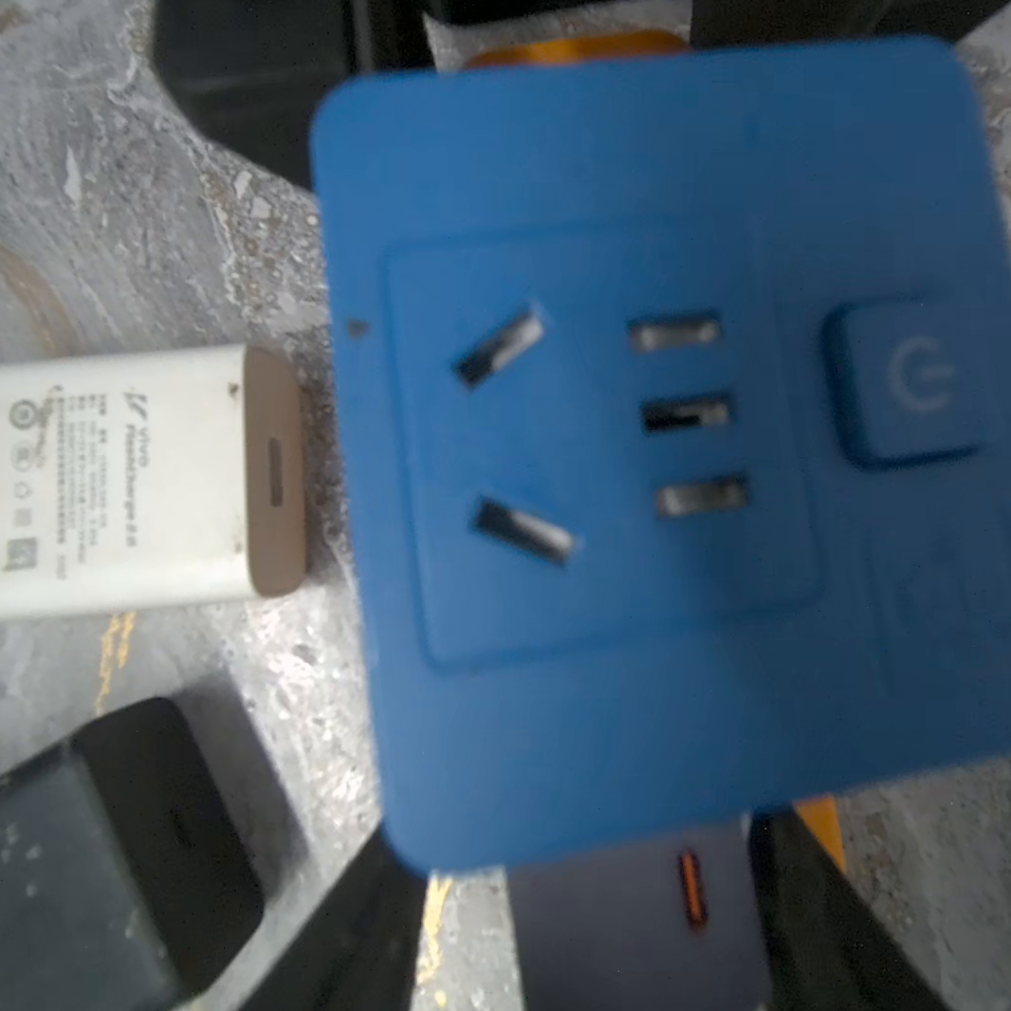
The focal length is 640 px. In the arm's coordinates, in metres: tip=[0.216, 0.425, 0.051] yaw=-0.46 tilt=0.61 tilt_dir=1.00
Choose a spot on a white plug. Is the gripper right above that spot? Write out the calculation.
White plug: at (106, 476)
Going straight down, the gripper lands at: (587, 755)
Offset right in the picture ≈ -0.086 m
Offset up in the picture ≈ 0.051 m
Picture right, in the arm's axes = (cos(yaw), sin(yaw)) = (cos(-0.46), sin(-0.46)) = (0.896, -0.444)
Picture up, in the arm's axes = (-sin(yaw), cos(yaw)) = (0.444, 0.896)
Move = offset right * picture right + offset up * picture up = -0.086 * (0.896, -0.444) + 0.051 * (0.444, 0.896) = (-0.054, 0.084) m
Goal = tip + move = (0.216, 0.425) + (-0.054, 0.084) = (0.162, 0.509) m
Distance to move = sqrt((-0.054)^2 + 0.084^2) = 0.100 m
Lined up (within 0.02 m)? 0.100 >= 0.02, so no
